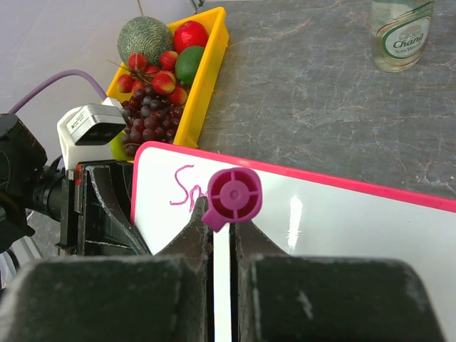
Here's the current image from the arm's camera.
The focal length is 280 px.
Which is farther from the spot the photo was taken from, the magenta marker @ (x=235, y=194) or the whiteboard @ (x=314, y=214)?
I'd go with the whiteboard.

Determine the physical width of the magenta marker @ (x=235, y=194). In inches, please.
Maybe 0.7 in.

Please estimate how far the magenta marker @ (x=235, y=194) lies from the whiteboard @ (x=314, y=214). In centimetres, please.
That's roughly 10.0 cm.

